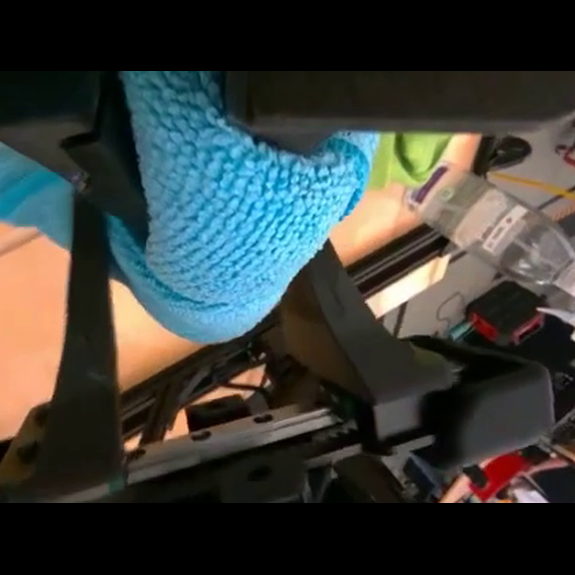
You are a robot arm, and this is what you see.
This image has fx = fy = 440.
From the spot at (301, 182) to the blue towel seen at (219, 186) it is 1.4 cm.
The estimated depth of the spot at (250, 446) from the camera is 13.2 cm.
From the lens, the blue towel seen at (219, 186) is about 7.7 cm away.
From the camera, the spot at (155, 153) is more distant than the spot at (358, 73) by 3.6 cm.
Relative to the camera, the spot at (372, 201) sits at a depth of 55.9 cm.
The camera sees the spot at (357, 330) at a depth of 14.0 cm.
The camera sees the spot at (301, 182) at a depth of 7.9 cm.
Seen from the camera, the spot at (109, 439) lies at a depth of 10.7 cm.
